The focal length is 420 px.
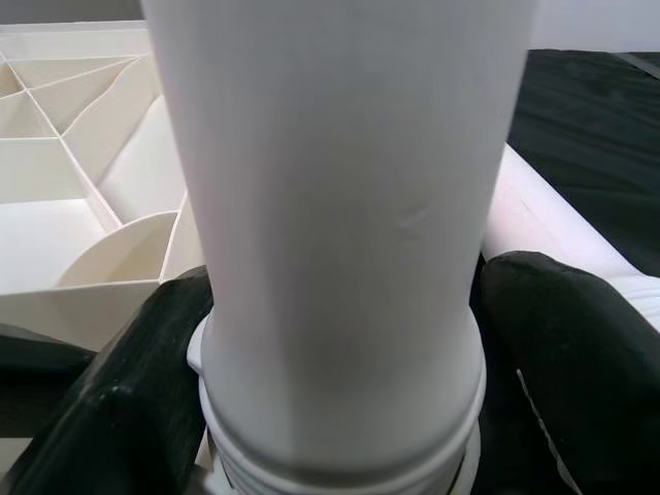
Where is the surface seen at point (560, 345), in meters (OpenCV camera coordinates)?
(0.037, 0.016, 0.065)

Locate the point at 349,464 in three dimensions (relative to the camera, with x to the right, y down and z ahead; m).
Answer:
(0.003, 0.031, 0.057)

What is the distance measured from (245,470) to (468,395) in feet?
0.121

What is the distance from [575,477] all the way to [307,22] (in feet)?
0.240

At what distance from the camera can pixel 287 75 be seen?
4.9cm

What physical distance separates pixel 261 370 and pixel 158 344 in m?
0.016

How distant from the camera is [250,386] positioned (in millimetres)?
62

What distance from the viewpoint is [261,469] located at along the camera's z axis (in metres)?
0.060

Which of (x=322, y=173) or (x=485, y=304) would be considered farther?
(x=485, y=304)

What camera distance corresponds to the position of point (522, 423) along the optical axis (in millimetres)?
70

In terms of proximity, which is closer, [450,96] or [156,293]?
[450,96]

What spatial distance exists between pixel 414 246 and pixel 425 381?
2.0cm

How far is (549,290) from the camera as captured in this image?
71mm

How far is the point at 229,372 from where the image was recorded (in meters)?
0.063

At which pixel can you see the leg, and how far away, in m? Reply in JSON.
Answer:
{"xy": [340, 206], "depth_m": 0.056}

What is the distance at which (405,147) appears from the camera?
0.053 meters

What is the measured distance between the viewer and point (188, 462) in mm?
62
